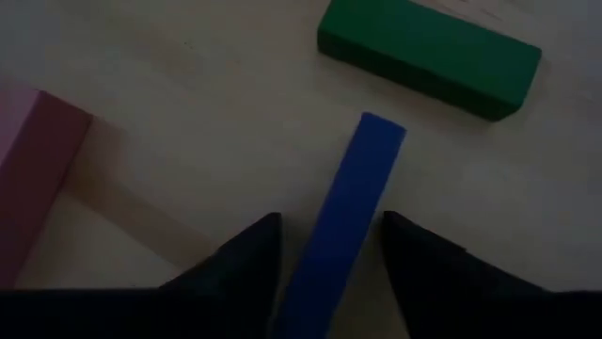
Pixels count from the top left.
In gripper coordinates, the offset from the fingertips to the blocks near (x=428, y=56) is 1.2 inches right, 2.2 inches up and 0.5 inches forward.
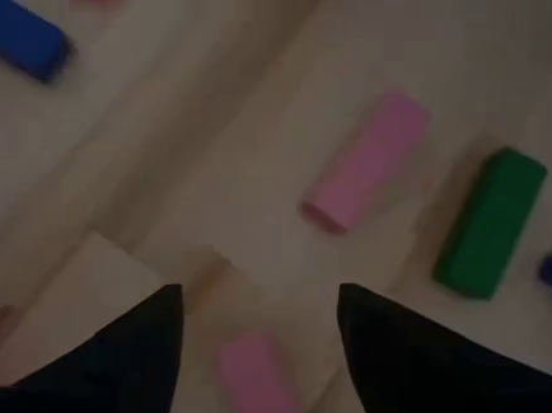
In gripper coordinates, the offset from the fingertips to the pink block is 0.3 inches right, 3.3 inches down and 2.4 inches forward.
